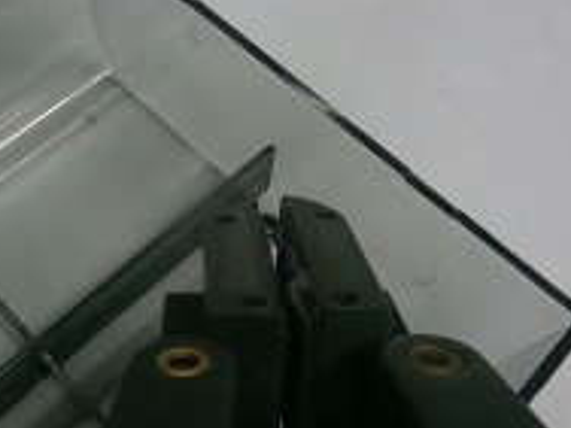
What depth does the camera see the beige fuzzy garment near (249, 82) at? The camera can't see the beige fuzzy garment from here.
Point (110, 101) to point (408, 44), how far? 3.3 inches
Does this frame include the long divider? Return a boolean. true
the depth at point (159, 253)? 5.4 inches
